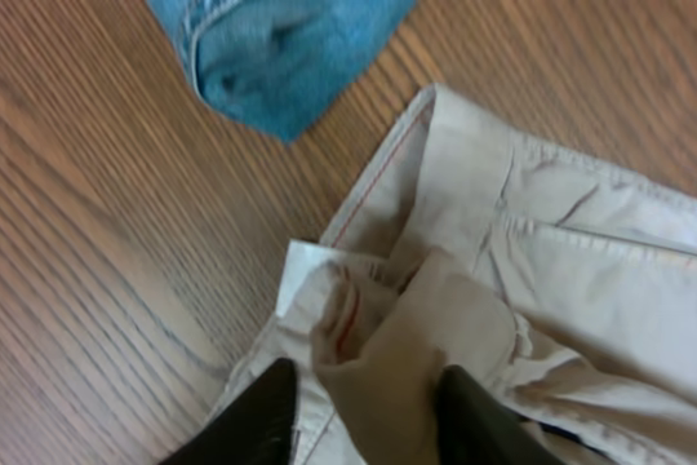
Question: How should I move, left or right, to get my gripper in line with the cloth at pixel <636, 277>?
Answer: Right.

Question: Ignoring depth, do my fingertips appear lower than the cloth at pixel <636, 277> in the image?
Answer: Yes.

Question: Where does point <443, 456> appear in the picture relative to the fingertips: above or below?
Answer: Below.

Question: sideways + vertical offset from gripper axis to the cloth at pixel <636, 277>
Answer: 0.131 m to the right, 0.036 m down.

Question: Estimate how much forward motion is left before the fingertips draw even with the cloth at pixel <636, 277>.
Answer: Approximately 0.102 m.

